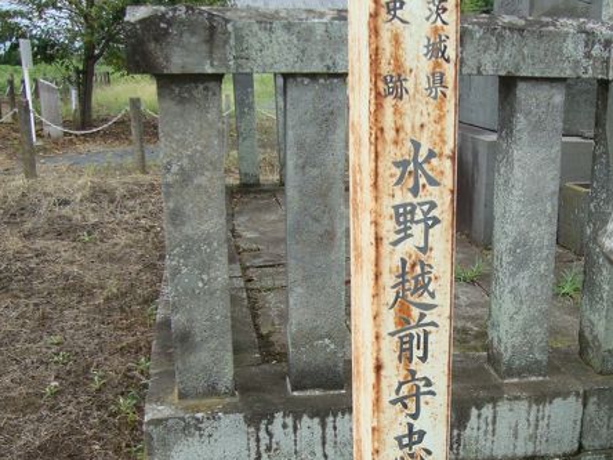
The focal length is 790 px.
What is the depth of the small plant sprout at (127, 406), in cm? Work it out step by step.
Opposite edges: (129, 391), (129, 422)
True size ≈ 15.2 cm
Size in the image = 422 − 391 = 31 px
Distance = focal length × true size ÷ size in the image = 790 × 15.2 ÷ 31 = 387.4 cm
